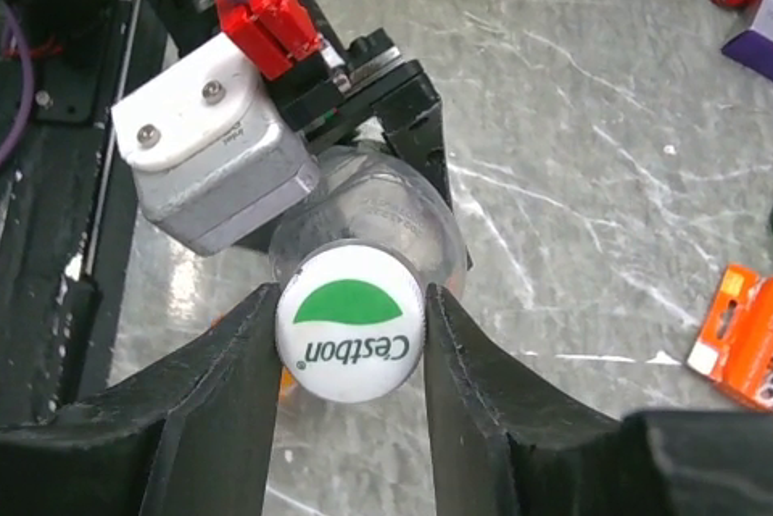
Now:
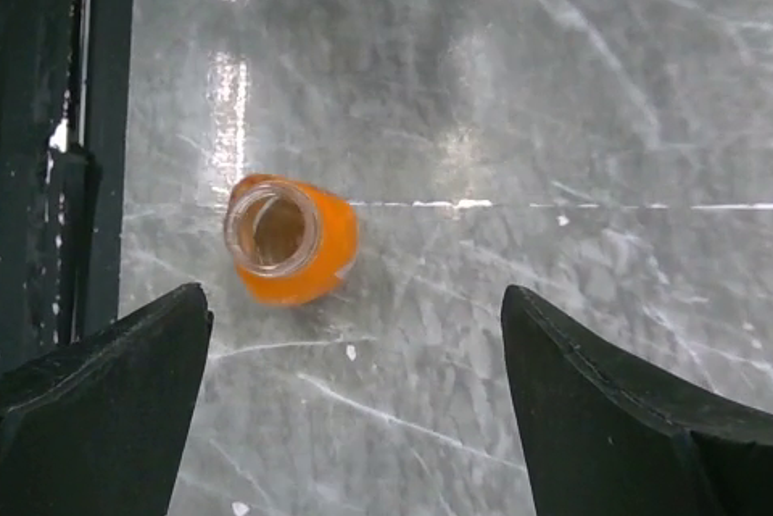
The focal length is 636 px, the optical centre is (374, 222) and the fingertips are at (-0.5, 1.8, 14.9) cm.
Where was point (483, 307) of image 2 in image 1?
[395, 424]
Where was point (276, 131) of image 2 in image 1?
[244, 277]
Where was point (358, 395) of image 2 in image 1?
[290, 492]
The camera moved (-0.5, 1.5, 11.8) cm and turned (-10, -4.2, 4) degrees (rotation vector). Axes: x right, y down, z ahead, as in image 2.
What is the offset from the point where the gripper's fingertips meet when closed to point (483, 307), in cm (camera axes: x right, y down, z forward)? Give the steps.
In image 1: (395, 424)
Lens distortion: small
Corrected for the turn = (395, 424) rotated by (10, 4.2, -4) degrees = (450, 304)
Shift in x = 450 - 483 = -33 px
Pixels from centre = 450 - 374 = 76 px
Depth = (focal length * move right - pixels from centre * move ahead) / shift = (636 * (-0.5) - 76 * 11.8) / (-33) = (-318 - 896.8) / (-33) = -1214.8 / (-33) = 36.8 cm
Right of the camera = (x - centre x) * depth / focal length = (483 - 374) * 36.8 / 636 = 6.3 cm
Down from the camera = (y - centre y) * depth / focal length = (307 - 222) * 36.8 / 636 = 4.9 cm
Offset = (right, down, depth) - fingertips = (6.3, 4.9, 36.8) - (-0.5, 1.8, 14.9) = (6.8, 3.1, 21.9) cm
Between the fingers? no
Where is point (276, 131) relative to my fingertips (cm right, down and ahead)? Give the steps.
In image 1: (244, 277)
Lens distortion: small
Corrected for the turn = (244, 277) rotated by (10, 4.2, -4) degrees = (292, 173)
Shift in y = 173 - 131 = 42 px
Pixels from centre = 173 - 222 = -49 px
Depth = (focal length * move down - pixels from centre * move ahead) / shift = (636 * 1.5 - (-49) * 11.8) / 42 = (954 - (-578.2)) / 42 = 1532.2 / 42 = 36.5 cm
Right of the camera = (x - centre x) * depth / focal length = (276 - 374) * 36.5 / 636 = -5.6 cm
Down from the camera = (y - centre y) * depth / focal length = (131 - 222) * 36.5 / 636 = -5.2 cm
Offset = (right, down, depth) - fingertips = (-5.6, -5.2, 36.5) - (-0.5, 1.8, 14.9) = (-5.1, -7.0, 21.6) cm
Between the fingers? no
